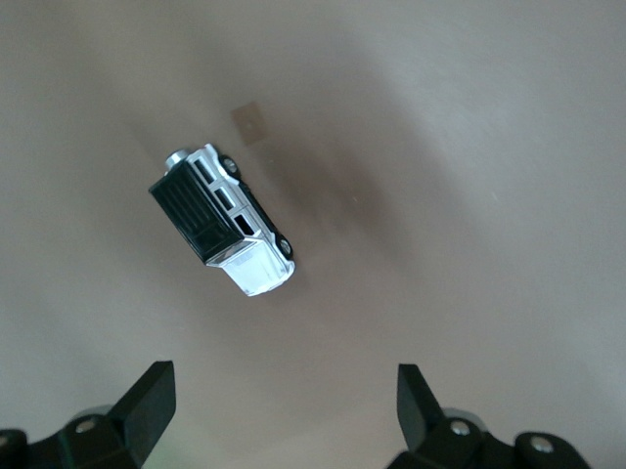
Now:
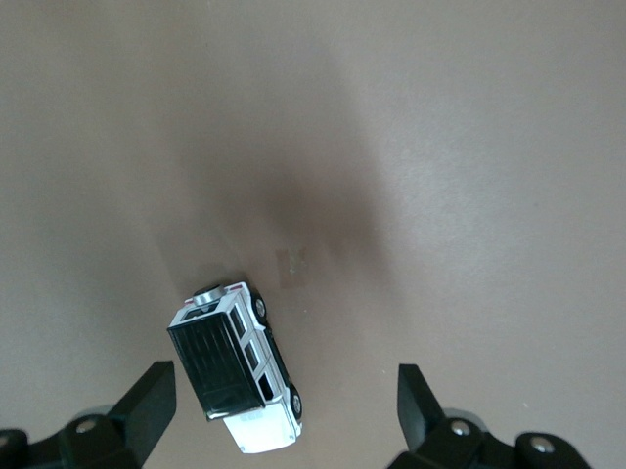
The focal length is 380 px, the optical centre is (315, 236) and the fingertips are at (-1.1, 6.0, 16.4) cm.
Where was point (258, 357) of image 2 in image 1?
[232, 201]
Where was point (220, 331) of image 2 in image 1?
[188, 179]
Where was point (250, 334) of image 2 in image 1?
[220, 183]
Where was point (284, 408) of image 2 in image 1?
[268, 245]
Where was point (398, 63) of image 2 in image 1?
out of view
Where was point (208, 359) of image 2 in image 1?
[186, 205]
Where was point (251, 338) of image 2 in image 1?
[222, 186]
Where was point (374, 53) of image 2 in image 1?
out of view
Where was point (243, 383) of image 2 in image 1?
[219, 221]
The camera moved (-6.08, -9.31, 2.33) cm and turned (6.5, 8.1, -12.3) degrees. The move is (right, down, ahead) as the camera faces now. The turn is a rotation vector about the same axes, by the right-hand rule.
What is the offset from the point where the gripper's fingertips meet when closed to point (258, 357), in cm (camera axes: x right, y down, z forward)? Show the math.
Match in image 1: (232, 201)
Lens distortion: small
With the camera's turn undone = (232, 201) rotated by (-6.5, -8.1, 12.3) degrees = (180, 220)
Disparity in y = 220 - 357 = -137 px
Pixels from centre = 220 - 236 = -16 px
Depth = (focal length * move down - pixels from centre * move ahead) / disparity = (380 * (-9.31) - (-16) * 2.33) / (-137) = (-3537.8 - (-37.28)) / (-137) = -3500.52 / (-137) = 25.6 cm
Right of the camera = (x - centre x) * depth / focal length = (258 - 315) * 25.6 / 380 = -3.8 cm
Down from the camera = (y - centre y) * depth / focal length = (357 - 236) * 25.6 / 380 = 8.2 cm
From the fingertips = (right, down, depth) - fingertips = (-3.8, 8.2, 25.6) - (-1.1, 6.0, 16.4) = (-2.7, 2.2, 9.2) cm
Between the fingers? no
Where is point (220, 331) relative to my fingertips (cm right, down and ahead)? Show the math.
Match in image 1: (188, 179)
Lens distortion: small
With the camera's turn undone = (188, 179) rotated by (-6.5, -8.1, 12.3) degrees = (139, 188)
Disparity in y = 188 - 331 = -143 px
Pixels from centre = 188 - 236 = -48 px
Depth = (focal length * move down - pixels from centre * move ahead) / disparity = (380 * (-9.31) - (-48) * 2.33) / (-143) = (-3537.8 - (-111.84)) / (-143) = -3425.96 / (-143) = 24.0 cm
Right of the camera = (x - centre x) * depth / focal length = (220 - 315) * 24.0 / 380 = -6.0 cm
Down from the camera = (y - centre y) * depth / focal length = (331 - 236) * 24.0 / 380 = 6.0 cm
From the fingertips = (right, down, depth) - fingertips = (-6.0, 6.0, 24.0) - (-1.1, 6.0, 16.4) = (-4.9, 0.0, 7.6) cm
Between the fingers? no
